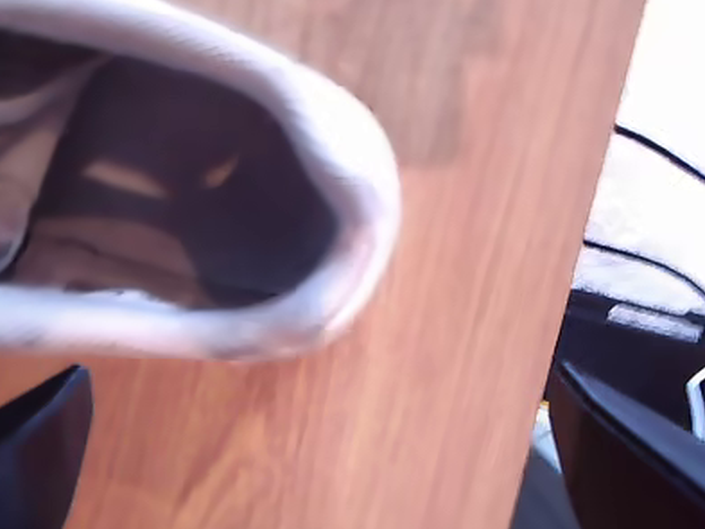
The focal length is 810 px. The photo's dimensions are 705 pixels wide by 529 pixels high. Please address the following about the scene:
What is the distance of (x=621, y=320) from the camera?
757 millimetres

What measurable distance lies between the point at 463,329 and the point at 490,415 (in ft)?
0.096

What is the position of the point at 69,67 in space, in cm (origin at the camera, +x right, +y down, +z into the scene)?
(-6.9, -4.8, 19.4)

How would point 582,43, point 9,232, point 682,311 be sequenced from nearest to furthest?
point 9,232, point 582,43, point 682,311

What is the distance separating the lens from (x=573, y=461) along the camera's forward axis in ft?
0.417

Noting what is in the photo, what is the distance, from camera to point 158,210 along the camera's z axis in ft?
0.738

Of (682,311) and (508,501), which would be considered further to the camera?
(682,311)

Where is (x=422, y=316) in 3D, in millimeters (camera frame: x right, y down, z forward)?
(22, 16, 262)

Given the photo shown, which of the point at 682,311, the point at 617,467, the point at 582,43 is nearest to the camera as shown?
the point at 617,467

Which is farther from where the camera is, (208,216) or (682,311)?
(682,311)

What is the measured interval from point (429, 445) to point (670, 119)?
911 millimetres

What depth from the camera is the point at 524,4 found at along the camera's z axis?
0.253 metres

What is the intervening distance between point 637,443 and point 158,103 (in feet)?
0.508

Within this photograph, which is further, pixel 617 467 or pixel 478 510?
pixel 478 510

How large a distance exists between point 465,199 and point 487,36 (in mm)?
51

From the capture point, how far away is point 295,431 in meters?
0.262

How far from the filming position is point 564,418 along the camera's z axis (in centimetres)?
13.1

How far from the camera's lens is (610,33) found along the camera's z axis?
257mm

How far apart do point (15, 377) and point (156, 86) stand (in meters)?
0.104

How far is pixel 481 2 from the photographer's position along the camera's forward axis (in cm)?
25.2

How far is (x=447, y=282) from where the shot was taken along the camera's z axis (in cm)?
26.2

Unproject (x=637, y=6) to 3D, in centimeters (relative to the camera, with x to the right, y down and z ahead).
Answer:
(8.9, -8.1, 25.6)

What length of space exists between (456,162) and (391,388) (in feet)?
0.246
